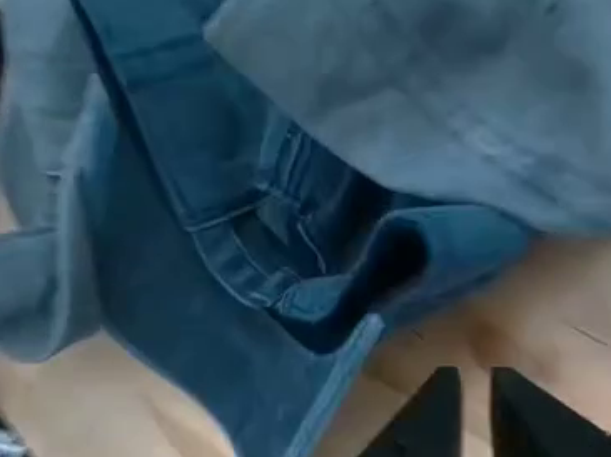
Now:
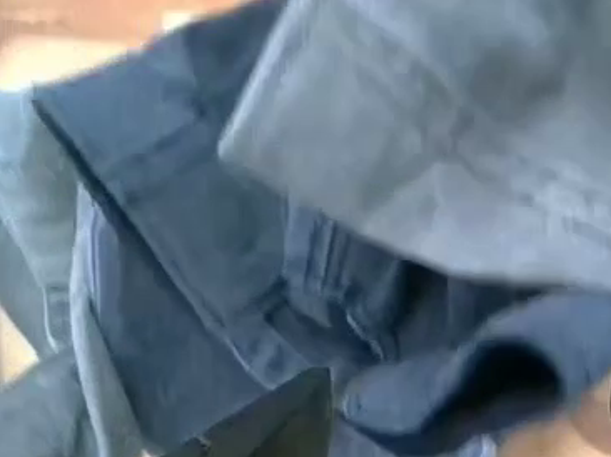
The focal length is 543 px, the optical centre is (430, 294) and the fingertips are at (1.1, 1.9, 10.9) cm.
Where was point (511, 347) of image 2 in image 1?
[407, 231]
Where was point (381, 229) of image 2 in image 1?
[332, 135]
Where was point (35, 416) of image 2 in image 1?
[14, 268]
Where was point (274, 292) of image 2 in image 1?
[242, 200]
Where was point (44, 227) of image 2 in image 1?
[54, 119]
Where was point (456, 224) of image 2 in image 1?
[395, 143]
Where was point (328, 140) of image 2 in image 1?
[292, 46]
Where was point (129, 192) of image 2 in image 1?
[131, 78]
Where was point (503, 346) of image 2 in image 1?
[400, 228]
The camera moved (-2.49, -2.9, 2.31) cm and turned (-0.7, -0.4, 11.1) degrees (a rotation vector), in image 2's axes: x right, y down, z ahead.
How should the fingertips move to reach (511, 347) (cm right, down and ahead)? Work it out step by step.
Match in image 1: (407, 231)
Lens distortion: small
With the camera's turn undone = (407, 231) rotated by (0.7, 0.4, -11.1) degrees = (398, 230)
Shift in y = 230 − 347 = -117 px
Pixels from centre = 230 − 294 = -64 px
Depth = (focal length × move down − pixels from centre × move ahead) / shift = (543 × (-2.9) − (-64) × 2.31) / (-117) = (-1574.7 − (-147.84)) / (-117) = -1426.86 / (-117) = 12.2 cm
Right of the camera = (x − centre x) × depth / focal length = (511 − 430) × 12.2 / 543 = 1.8 cm
Down from the camera = (y − centre y) × depth / focal length = (347 − 294) × 12.2 / 543 = 1.2 cm
From the fingertips = (right, down, depth) − fingertips = (1.8, 1.2, 12.2) − (1.1, 1.9, 10.9) = (0.7, -0.7, 1.3) cm
Would the fingertips close on that exact spot? maybe
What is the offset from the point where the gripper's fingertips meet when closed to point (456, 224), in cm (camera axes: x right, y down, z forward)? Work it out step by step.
Match in image 1: (395, 143)
Lens distortion: small
With the camera's turn undone = (395, 143) rotated by (0.7, 0.4, -11.1) degrees = (370, 145)
Shift in x = 370 − 456 = -86 px
Pixels from centre = 370 − 430 = -60 px
Depth = (focal length × move right − pixels from centre × move ahead) / shift = (543 × (-2.49) − (-60) × 2.31) / (-86) = (-1352.07 − (-138.6)) / (-86) = -1213.47 / (-86) = 14.1 cm
Right of the camera = (x − centre x) × depth / focal length = (456 − 430) × 14.1 / 543 = 0.7 cm
Down from the camera = (y − centre y) × depth / focal length = (224 − 294) × 14.1 / 543 = -1.8 cm
From the fingertips = (right, down, depth) − fingertips = (0.7, -1.8, 14.1) − (1.1, 1.9, 10.9) = (-0.4, -3.7, 3.2) cm
Would the fingertips close on that exact spot? no
